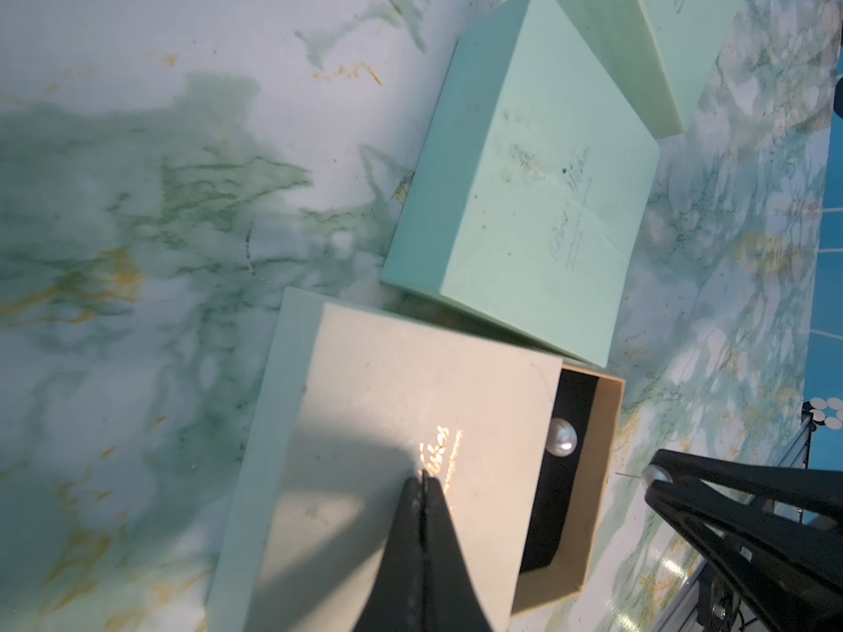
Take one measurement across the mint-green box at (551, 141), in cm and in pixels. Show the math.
True size ≈ 9.2 cm
Opposite edges: (492, 321), (585, 41)
Size in pixels = √((585 − 492)² + (321 − 41)²) = 295 px
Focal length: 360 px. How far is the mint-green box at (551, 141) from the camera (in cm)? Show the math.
Depth = focal length × true size ÷ size in pixels = 360 × 9.2 ÷ 295 = 11.2 cm
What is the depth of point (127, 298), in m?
0.087
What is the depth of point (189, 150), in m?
0.091
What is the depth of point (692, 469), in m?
0.163
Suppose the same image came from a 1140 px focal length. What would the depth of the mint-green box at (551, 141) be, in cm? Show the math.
Depth = focal length × true size ÷ size in pixels = 1140 × 9.2 ÷ 295 = 35.6 cm
